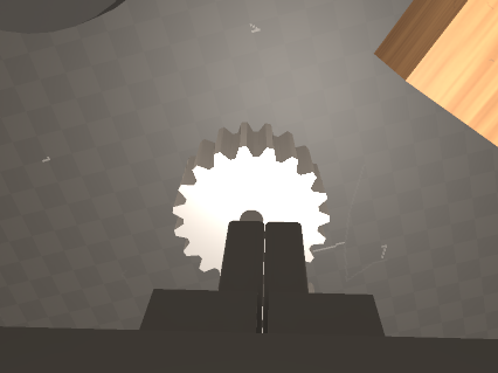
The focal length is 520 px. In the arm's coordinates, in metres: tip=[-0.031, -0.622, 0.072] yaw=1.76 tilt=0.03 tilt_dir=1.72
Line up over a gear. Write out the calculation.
Gear: at (247, 190)
Going straight down, the gripper lands at: (262, 215)
Gap right in the image ~ -0.005 m
Gap up in the image ~ 0.008 m
Image right, in the arm's axes = (cos(yaw), sin(yaw)) = (cos(1.76), sin(1.76)) = (-0.188, 0.982)
Image up, in the arm's axes = (-sin(yaw), cos(yaw)) = (-0.982, -0.188)
Move = gap right * image right + gap up * image up = -0.005 * (-0.188, 0.982) + 0.008 * (-0.982, -0.188) = (-0.007, -0.006) m
New position = tip + move = (-0.031, -0.622) + (-0.007, -0.006) = (-0.038, -0.628) m
Length of the move = sqrt((-0.007)**2 + (-0.006)**2) = 0.009 m
Lined up already (within 0.02 m)? 0.009 < 0.02, so yes
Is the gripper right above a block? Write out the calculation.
Block: at (496, 43)
Going straight down, the gripper lands at: (262, 215)
Gap right in the image ~ 0.053 m
Gap up in the image ~ 0.053 m
Image right, in the arm's axes = (cos(yaw), sin(yaw)) = (cos(1.76), sin(1.76)) = (-0.188, 0.982)
Image up, in the arm's axes = (-sin(yaw), cos(yaw)) = (-0.982, -0.188)
Move = gap right * image right + gap up * image up = 0.053 * (-0.188, 0.982) + 0.053 * (-0.982, -0.188) = (-0.062, 0.042) m
New position = tip + move = (-0.031, -0.622) + (-0.062, 0.042) = (-0.093, -0.580) m
Length of the move = sqrt((-0.062)**2 + 0.042**2) = 0.075 m
Lined up (within 0.02 m)? 0.075 >= 0.02, so no
